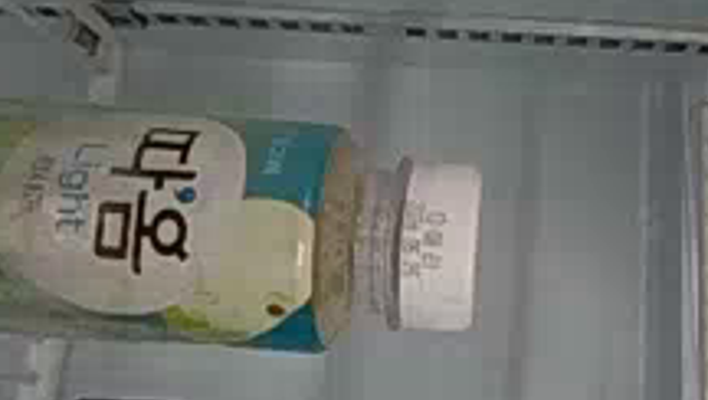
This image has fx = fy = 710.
In this image, the depth of the spot at (571,145) is roughly 32.7 centimeters.
Depth comparison of the spot at (145,385) and the spot at (588,1): the farther is the spot at (145,385).
The actual distance between the spot at (496,359) and the spot at (444,149) is close to 10.0 centimeters.
The distance between the lens and the spot at (444,149) is 33.7 centimeters.
As the crow flies, the spot at (673,362) to the spot at (588,1) is 16.1 centimeters.
The camera is separated from the spot at (496,359) by 31.5 centimeters.
Between the spot at (499,234) and the spot at (145,385), the distance is 17.3 centimeters.
